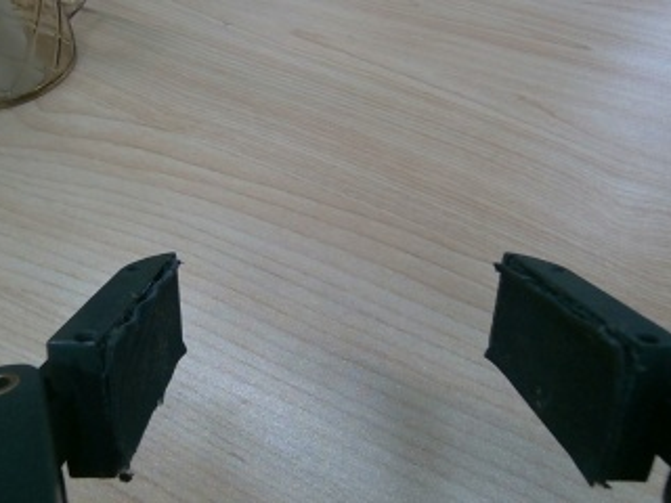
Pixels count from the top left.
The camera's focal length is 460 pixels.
### What's the distance to the surface at (x=428, y=57) from the camera position? Measure in centimetres. Reply in plain English.
Around 23.1 centimetres.

### What distance is the surface at (x=453, y=45) from the camera at? Measure in centimetres. Reply in plain English.
Estimated at 23.8 centimetres.

### Depth check: which is nearer the camera, the surface at (x=72, y=300) or the surface at (x=110, y=103)? Reply in plain English.
That would be the surface at (x=72, y=300).

### For this image, determine the depth of the surface at (x=223, y=156). Measure in centimetres. Reply in plain English.
18.3 centimetres or so.

### From the camera, how far is the surface at (x=137, y=139)? Measure in centimetres. Reply in plain English.
It's 18.5 centimetres away.

